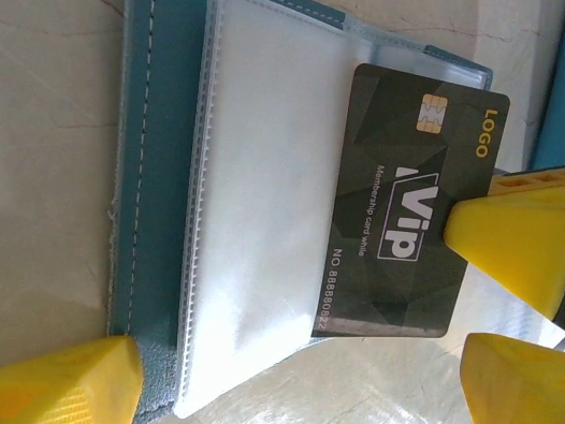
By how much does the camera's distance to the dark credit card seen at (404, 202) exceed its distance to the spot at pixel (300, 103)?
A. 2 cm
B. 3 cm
B
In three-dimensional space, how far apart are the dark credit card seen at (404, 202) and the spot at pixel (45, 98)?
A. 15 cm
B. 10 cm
B
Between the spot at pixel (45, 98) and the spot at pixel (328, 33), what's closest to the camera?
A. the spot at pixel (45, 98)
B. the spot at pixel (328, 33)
A
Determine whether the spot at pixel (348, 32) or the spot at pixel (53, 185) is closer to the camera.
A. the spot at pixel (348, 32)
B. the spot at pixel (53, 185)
B
